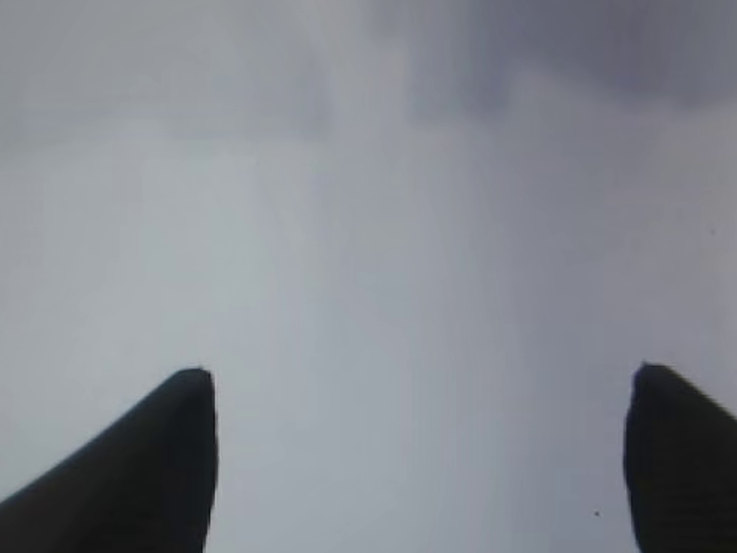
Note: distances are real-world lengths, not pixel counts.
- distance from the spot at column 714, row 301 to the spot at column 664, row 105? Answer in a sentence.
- The estimated distance from the spot at column 664, row 105 to the spot at column 714, row 301 is 2.5 inches.
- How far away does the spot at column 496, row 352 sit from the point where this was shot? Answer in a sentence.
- The spot at column 496, row 352 lies at roughly 9.3 inches from the camera.
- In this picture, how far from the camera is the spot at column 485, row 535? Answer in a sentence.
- The distance from the camera to the spot at column 485, row 535 is 10.1 inches.
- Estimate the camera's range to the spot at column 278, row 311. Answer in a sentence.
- In this image, the depth of the spot at column 278, row 311 is roughly 9.1 inches.
